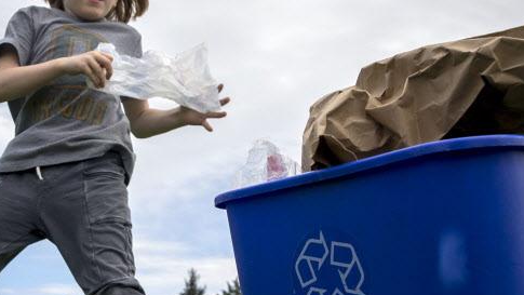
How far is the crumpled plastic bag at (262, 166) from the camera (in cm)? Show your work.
Opposite edges: (235, 182), (298, 168)
Actual size ~ 18.4 cm
Size in pixels = sqrt((298 - 235)**2 + (182 - 168)**2) = 65 px
Focal length ~ 770 px
Distance from the camera = focal length * actual size / size in pixels = 770 * 18.4 / 65 = 218.0 cm
